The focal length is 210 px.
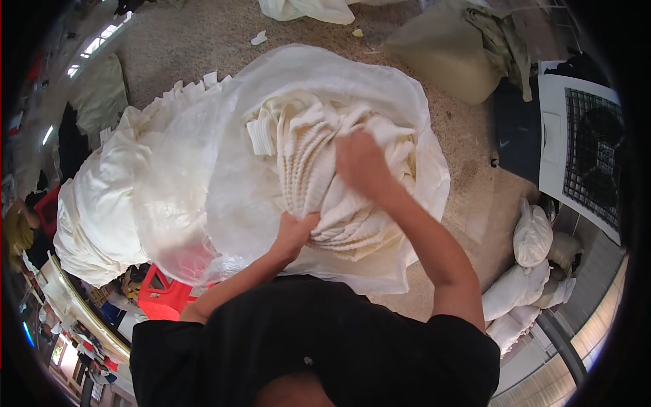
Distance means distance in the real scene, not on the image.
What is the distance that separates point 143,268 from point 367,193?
1.53m

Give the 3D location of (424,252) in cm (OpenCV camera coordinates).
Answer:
(16.0, 7.3, 27.6)

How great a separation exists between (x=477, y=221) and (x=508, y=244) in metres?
0.79

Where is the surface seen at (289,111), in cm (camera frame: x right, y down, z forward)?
(-5.9, -18.9, 39.8)

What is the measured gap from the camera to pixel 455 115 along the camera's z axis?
0.93 metres

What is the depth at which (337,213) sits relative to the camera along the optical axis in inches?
13.60

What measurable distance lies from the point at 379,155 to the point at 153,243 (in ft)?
1.57

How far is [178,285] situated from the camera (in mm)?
769

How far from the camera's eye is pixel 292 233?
1.114 ft

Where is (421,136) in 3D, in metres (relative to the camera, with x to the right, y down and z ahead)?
(0.213, -0.138, 0.376)

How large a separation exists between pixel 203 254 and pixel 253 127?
1.002 ft

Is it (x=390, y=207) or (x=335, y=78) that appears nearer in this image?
(x=390, y=207)

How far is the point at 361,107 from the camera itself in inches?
15.31

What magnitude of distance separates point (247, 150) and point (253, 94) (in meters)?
0.13

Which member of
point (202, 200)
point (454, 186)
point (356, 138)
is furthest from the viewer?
point (454, 186)

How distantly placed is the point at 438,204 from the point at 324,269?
33.2cm

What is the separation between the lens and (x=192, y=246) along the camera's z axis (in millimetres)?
414

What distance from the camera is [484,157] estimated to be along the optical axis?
1031 millimetres

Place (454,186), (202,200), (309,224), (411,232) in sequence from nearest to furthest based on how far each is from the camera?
(411,232)
(309,224)
(202,200)
(454,186)

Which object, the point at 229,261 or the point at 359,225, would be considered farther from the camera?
the point at 229,261

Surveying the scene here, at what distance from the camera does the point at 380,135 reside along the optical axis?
36.3cm

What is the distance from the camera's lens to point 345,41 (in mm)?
765

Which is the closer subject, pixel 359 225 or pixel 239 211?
pixel 359 225
